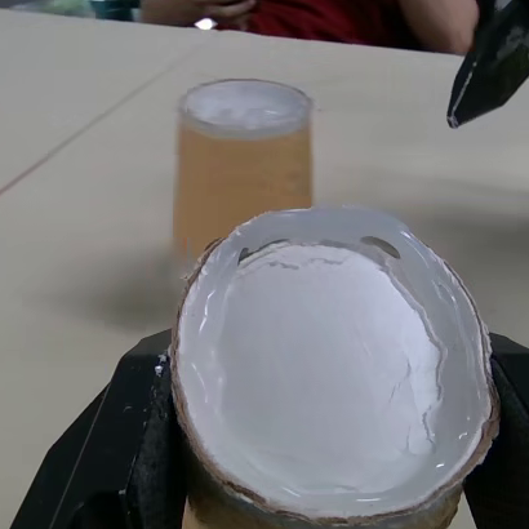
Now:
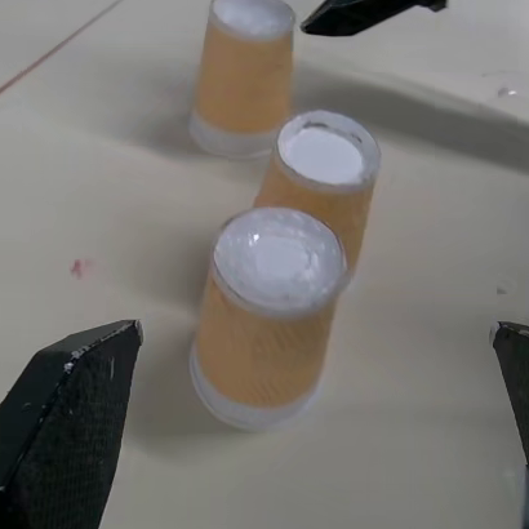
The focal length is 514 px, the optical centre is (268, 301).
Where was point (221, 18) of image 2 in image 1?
[198, 115]
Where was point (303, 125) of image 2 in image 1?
hidden
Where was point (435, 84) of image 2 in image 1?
[494, 174]
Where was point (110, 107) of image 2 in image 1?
[56, 268]
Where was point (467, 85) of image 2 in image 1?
out of view
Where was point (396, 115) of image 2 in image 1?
[460, 220]
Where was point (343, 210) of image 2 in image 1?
hidden
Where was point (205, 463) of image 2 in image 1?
out of view
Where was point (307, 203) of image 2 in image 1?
hidden
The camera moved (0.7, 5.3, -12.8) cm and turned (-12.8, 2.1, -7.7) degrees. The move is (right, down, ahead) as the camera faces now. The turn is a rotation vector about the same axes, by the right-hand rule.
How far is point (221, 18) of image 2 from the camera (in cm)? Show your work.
In image 1: (198, 115)
Lens distortion: small
Without the rotation = (198, 115) rotated by (12.8, -2.1, 7.7) degrees = (206, -41)
Disparity in y = -41 - 18 = -59 px
Pixels from centre = -41 - 301 = -342 px
Depth = (focal length * move down - pixels from centre * move ahead) / disparity = (514 * 5.3 - (-342) * (-12.8)) / (-59) = (2724.2 - 4377.6) / (-59) = -1653.4 / (-59) = 28.0 cm
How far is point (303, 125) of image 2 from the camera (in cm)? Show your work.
In image 1: hidden, so can't triangulate
Depth by eye ~ 24.8 cm
